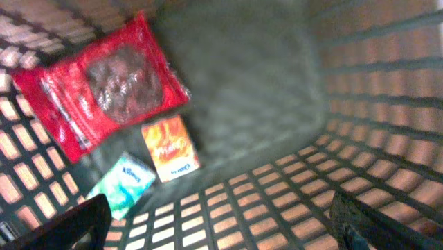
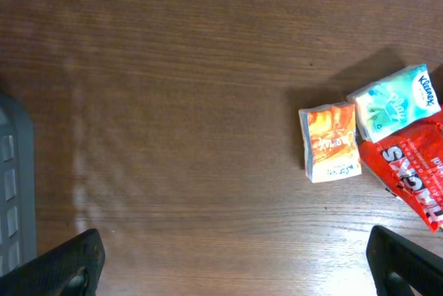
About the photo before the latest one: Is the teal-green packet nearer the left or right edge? left
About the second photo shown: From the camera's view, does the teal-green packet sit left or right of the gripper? right
